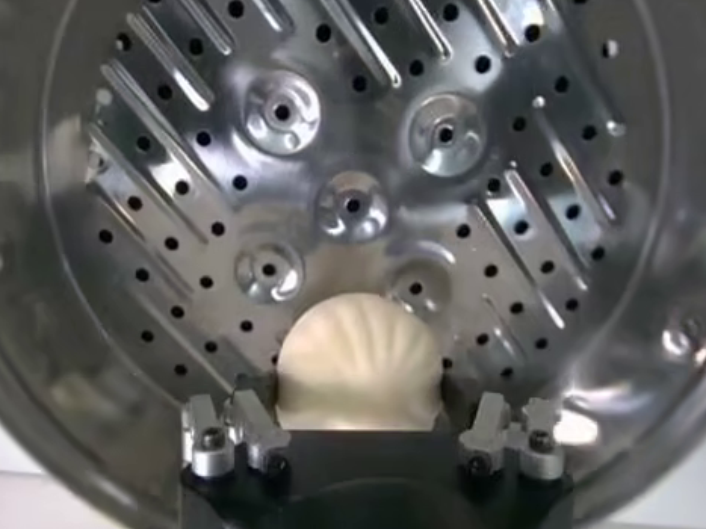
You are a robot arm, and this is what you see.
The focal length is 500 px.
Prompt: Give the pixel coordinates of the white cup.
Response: Can't see any white cup.

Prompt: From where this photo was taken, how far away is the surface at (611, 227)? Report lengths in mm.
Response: Approximately 233mm.

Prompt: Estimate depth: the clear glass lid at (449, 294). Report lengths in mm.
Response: Clear glass lid not found.

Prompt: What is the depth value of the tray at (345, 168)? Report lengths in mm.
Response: Approximately 224mm.

